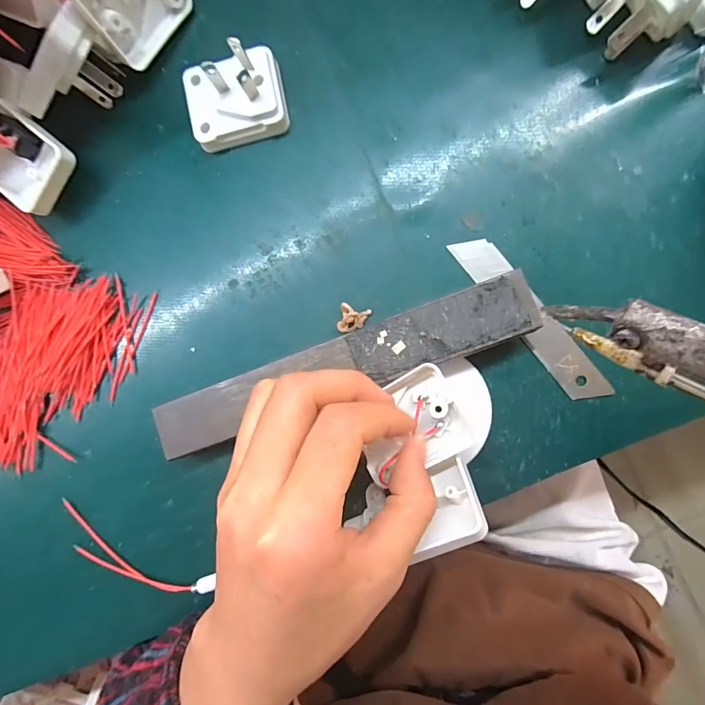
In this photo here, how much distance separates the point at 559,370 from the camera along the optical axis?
0.201m

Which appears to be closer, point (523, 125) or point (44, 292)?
point (523, 125)

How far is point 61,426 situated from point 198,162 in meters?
0.162

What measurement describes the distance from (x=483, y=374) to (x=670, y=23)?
0.586ft

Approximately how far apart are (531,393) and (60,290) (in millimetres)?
251

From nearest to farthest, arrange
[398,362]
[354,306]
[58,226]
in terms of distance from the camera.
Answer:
1. [398,362]
2. [354,306]
3. [58,226]

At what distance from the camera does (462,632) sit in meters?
0.290

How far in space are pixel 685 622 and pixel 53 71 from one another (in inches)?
49.73

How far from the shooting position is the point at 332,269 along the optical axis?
216 millimetres

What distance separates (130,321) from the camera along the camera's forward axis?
0.230m

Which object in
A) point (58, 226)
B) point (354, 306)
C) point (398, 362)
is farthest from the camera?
point (58, 226)

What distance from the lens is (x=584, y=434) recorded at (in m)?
0.197

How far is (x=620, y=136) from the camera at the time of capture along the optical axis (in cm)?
20.2

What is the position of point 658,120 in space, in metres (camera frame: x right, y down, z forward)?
(0.144, -0.108, 0.201)

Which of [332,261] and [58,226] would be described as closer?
[332,261]

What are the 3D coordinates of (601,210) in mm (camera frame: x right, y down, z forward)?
(119, -67, 201)

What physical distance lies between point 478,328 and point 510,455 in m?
0.067

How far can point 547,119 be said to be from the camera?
0.206 metres

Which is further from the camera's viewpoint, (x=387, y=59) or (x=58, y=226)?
(x=58, y=226)

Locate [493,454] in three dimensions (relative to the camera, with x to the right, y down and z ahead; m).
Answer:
(0.070, 0.051, 0.202)

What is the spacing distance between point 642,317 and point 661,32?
6.84 inches

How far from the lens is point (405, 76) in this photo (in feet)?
0.706

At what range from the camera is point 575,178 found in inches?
8.01
